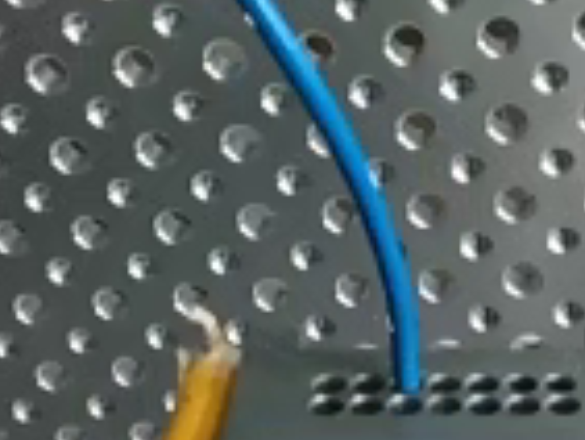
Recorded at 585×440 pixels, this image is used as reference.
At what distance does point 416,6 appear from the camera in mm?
261

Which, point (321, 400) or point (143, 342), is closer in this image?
point (321, 400)

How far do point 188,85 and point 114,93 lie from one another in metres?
0.02

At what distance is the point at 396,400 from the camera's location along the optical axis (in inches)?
4.61

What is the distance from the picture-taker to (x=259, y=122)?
280mm

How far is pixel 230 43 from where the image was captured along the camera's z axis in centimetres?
27.5

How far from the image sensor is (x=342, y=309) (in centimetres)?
30.0

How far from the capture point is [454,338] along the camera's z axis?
0.30m

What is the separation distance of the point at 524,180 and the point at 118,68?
0.306ft

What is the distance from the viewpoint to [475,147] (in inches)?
10.78

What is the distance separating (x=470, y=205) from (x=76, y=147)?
93mm

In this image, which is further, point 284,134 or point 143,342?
point 143,342

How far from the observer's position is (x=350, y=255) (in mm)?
292

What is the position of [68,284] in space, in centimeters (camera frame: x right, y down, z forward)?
(-5.4, 1.6, 31.0)

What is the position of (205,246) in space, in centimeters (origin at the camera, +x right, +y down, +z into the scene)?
(-2.0, 0.6, 29.8)

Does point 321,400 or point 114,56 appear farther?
point 114,56

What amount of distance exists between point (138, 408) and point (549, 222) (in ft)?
0.39

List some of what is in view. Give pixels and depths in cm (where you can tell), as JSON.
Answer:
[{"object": "blue cable", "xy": [271, 18]}, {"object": "black connector", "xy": [446, 433], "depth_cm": 11.1}]
